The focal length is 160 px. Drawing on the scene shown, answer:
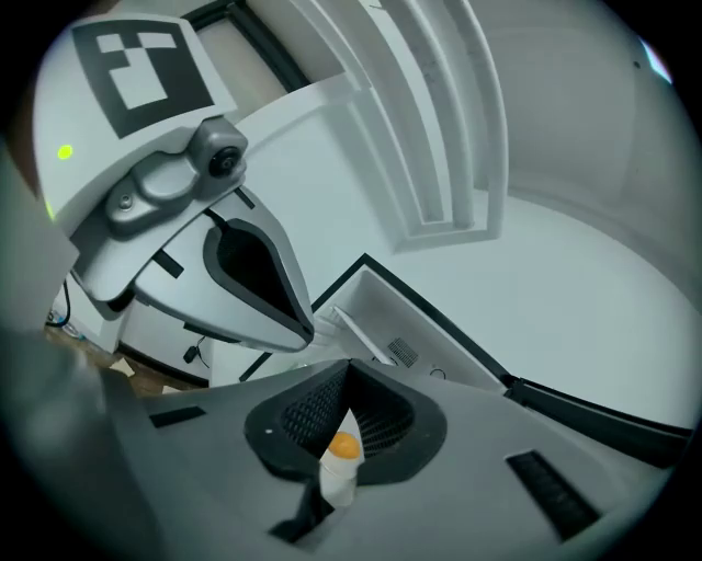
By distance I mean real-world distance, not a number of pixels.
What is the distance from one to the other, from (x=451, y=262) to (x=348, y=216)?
2.204 ft

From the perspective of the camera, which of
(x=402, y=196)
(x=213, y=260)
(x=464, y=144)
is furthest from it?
(x=402, y=196)

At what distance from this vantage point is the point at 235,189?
0.083 meters

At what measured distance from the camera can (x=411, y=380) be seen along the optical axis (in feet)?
0.225

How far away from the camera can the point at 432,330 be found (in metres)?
0.302

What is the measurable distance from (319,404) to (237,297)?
0.212 ft

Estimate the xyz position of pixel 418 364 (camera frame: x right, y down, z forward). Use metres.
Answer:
(0.202, 0.252, 0.432)

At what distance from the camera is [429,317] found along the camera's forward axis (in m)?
0.287

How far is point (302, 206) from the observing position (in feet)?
2.329

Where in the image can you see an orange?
[344,447]

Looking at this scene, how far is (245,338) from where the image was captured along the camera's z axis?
0.067m

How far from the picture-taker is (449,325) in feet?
0.883

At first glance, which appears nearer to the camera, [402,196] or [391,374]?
[391,374]

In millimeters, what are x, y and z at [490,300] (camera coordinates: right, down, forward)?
(707, 112, 676)

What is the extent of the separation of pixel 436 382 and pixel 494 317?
86.6 centimetres

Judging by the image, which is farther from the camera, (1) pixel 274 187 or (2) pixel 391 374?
(1) pixel 274 187

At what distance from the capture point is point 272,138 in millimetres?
504

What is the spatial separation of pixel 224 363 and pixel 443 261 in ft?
3.765
